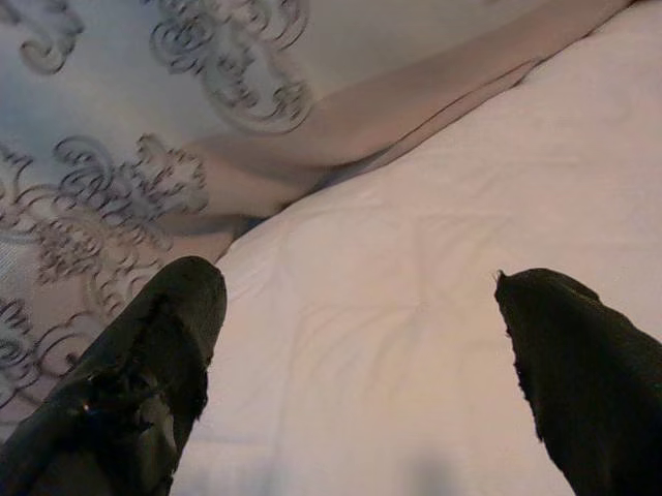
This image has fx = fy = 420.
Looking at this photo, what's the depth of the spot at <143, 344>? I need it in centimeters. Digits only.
6.6
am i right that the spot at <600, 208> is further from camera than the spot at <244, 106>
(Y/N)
Y
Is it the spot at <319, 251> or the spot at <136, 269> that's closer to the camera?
spot at <136, 269>
